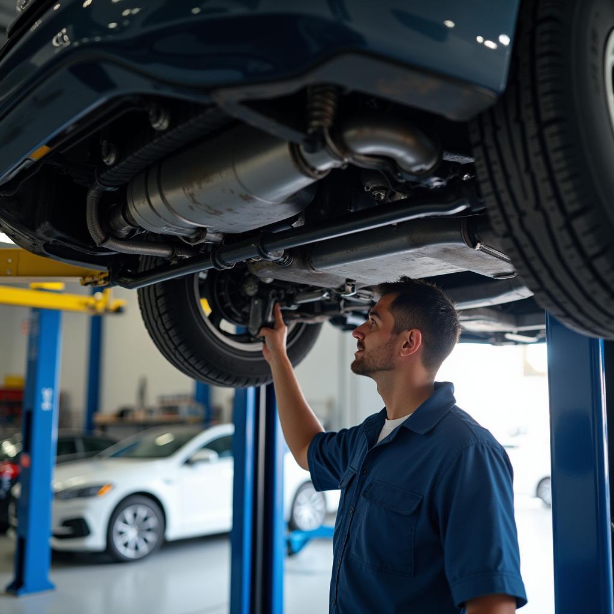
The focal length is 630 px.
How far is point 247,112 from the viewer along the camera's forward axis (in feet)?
2.99

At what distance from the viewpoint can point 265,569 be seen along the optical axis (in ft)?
11.3

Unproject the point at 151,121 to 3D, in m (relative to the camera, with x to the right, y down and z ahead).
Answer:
(-0.29, -0.34, 1.17)

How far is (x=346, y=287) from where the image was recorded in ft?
6.66

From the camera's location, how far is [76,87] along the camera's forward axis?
3.38 ft

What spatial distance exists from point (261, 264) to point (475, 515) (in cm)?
92

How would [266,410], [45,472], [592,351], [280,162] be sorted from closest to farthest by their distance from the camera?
1. [280,162]
2. [592,351]
3. [266,410]
4. [45,472]

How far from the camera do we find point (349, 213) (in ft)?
4.53

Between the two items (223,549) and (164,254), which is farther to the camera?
(223,549)

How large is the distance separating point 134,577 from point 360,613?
3.94m

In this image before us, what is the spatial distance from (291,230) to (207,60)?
25.1 inches

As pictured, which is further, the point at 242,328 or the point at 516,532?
the point at 242,328

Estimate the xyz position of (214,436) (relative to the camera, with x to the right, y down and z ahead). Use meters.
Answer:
(-0.92, 1.30, 6.31)

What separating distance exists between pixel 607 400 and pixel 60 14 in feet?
5.58

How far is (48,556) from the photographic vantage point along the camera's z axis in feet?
15.7

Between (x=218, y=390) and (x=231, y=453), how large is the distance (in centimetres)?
669

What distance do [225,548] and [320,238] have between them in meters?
5.25

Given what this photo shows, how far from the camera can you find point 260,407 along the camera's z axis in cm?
362

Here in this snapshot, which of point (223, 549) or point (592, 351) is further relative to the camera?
point (223, 549)

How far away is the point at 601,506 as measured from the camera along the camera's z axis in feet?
5.41

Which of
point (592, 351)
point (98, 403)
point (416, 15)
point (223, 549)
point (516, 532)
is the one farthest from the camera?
point (98, 403)

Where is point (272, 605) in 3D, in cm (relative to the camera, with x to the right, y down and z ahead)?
(-19, 161, 339)

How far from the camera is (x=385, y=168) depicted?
3.58 ft
